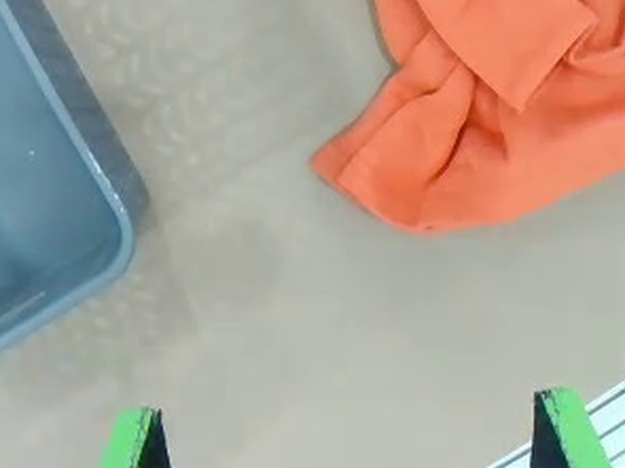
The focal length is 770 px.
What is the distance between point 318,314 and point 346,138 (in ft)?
0.367

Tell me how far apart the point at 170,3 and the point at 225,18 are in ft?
0.114

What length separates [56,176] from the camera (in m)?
0.447

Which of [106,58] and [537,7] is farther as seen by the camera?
[106,58]

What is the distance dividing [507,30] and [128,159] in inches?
9.04

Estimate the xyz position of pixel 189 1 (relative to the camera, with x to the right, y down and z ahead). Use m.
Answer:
(-0.074, -0.138, 0.439)

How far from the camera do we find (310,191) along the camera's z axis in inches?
18.30

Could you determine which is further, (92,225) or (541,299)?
(541,299)

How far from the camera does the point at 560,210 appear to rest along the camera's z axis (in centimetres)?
47.8

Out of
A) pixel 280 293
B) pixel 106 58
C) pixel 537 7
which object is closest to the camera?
pixel 537 7

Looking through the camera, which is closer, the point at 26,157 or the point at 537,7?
the point at 537,7

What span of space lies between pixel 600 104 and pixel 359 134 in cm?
14.3

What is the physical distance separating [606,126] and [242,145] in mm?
215

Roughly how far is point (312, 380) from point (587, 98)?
0.798 feet

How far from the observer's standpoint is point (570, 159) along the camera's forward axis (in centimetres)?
41.0

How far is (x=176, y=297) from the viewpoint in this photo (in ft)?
1.544

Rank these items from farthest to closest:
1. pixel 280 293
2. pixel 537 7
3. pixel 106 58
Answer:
1. pixel 280 293
2. pixel 106 58
3. pixel 537 7

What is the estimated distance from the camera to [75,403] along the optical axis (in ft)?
1.571

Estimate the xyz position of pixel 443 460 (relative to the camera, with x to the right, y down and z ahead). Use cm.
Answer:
(8.8, 15.6, 50.4)

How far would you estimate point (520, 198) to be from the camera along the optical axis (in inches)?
15.94

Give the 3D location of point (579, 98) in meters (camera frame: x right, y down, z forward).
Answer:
(0.152, -0.076, 0.413)

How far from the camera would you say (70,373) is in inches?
18.71

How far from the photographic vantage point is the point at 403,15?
0.425 metres
